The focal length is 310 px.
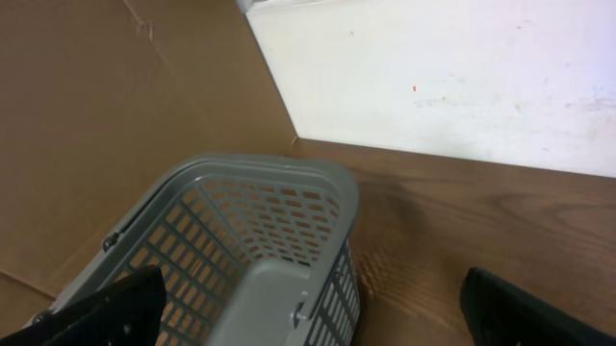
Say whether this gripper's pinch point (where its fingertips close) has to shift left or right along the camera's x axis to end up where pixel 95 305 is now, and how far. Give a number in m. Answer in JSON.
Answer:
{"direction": "left", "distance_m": 0.047}

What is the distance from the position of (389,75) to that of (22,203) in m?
0.63

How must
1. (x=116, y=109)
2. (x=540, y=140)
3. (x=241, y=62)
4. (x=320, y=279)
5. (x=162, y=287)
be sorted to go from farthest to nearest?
(x=241, y=62), (x=540, y=140), (x=116, y=109), (x=320, y=279), (x=162, y=287)

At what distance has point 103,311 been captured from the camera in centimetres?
7.0

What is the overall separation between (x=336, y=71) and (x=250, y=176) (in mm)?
363

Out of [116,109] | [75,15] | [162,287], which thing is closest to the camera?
[162,287]

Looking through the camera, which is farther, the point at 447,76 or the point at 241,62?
the point at 241,62

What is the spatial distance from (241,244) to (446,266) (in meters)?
0.36

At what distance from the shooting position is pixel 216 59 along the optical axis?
0.64 meters

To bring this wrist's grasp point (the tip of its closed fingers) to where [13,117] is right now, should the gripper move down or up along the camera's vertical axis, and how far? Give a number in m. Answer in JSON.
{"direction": "up", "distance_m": 0.106}

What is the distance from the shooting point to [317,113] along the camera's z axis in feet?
2.64

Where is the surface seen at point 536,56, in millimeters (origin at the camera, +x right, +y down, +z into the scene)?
(343, -178, 468)

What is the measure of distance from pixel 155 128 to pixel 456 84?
21.64 inches

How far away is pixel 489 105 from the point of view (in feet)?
1.84

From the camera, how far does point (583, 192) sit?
1.754 feet

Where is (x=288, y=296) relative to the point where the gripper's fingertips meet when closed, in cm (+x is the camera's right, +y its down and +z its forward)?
(-3.7, 18.2, 45.1)

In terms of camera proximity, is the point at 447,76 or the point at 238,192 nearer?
the point at 238,192

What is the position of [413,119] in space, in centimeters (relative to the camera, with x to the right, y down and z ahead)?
(22.0, -11.5, 66.7)

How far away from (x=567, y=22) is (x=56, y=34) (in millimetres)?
697

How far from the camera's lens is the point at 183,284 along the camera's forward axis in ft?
1.62

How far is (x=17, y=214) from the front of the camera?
421 millimetres

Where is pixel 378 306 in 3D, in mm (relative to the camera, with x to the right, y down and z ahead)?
(112, 218, 511)

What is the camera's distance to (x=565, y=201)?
0.53 metres

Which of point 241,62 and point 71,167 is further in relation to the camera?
point 241,62

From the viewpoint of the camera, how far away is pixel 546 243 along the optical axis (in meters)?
0.50

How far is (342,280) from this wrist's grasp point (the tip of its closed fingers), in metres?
0.27

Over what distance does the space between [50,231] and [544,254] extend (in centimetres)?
75.1
